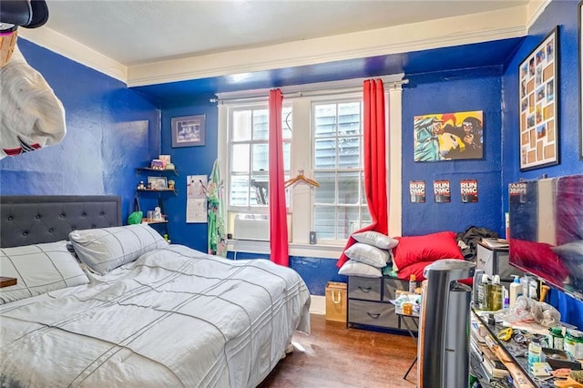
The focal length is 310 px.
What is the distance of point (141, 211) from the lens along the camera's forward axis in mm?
3715

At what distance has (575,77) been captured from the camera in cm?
168

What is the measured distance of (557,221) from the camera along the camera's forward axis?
1.49 metres

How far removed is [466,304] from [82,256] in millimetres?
2655

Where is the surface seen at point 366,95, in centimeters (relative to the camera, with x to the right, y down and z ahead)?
(76, -101, 318)

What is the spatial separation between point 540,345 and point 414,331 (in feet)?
5.06

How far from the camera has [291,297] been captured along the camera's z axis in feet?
7.47

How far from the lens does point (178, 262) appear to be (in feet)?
8.04

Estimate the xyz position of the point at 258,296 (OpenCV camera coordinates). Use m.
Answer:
(-0.20, 0.62, 1.89)

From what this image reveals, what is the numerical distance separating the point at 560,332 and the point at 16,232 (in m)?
3.40

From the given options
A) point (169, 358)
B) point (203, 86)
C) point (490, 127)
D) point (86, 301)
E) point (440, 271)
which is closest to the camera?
point (440, 271)

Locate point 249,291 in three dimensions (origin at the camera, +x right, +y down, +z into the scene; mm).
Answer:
(-260, 595, 1919)

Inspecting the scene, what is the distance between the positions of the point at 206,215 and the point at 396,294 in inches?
92.9

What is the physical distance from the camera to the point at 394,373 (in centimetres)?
218

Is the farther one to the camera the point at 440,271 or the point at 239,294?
the point at 239,294

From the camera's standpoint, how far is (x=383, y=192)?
10.3 ft

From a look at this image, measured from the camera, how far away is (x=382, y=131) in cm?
314

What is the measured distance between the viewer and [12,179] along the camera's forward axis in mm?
2410

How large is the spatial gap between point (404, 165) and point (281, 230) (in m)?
1.46

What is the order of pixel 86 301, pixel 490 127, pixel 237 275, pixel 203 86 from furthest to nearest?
pixel 203 86 > pixel 490 127 > pixel 237 275 > pixel 86 301

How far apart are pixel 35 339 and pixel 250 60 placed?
8.84 ft

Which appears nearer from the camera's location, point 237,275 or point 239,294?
point 239,294

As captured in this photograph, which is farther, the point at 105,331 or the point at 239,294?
the point at 239,294
